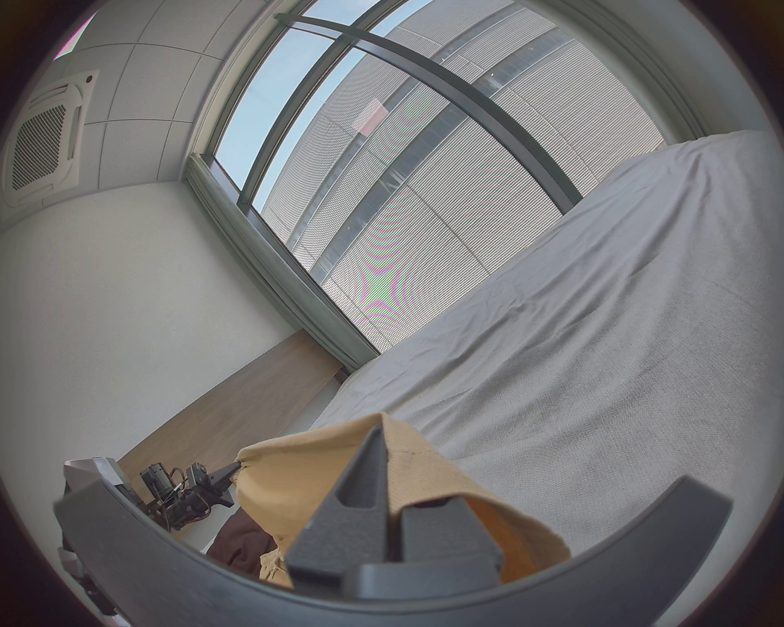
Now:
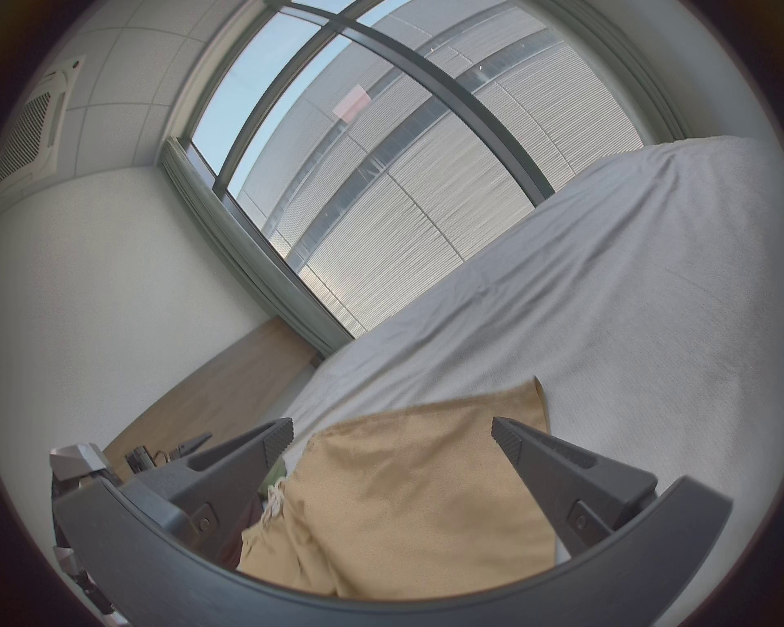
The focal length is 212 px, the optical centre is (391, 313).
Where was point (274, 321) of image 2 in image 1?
[299, 335]
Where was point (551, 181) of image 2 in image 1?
[577, 185]
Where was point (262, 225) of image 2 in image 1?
[287, 240]
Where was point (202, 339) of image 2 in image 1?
[226, 353]
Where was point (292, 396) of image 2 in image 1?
[317, 411]
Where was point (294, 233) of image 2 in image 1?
[317, 247]
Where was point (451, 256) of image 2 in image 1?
[475, 268]
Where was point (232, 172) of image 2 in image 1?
[255, 187]
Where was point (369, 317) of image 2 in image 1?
[393, 331]
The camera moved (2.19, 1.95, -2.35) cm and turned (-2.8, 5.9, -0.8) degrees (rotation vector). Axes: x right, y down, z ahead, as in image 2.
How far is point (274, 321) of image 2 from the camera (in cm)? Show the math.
Match in image 1: (299, 335)
Lens distortion: too large to triangulate
Depth by eye: about 132.9 cm
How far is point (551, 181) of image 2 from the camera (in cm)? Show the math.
Match in image 1: (577, 185)
Lens distortion: too large to triangulate
Depth by eye: about 71.2 cm
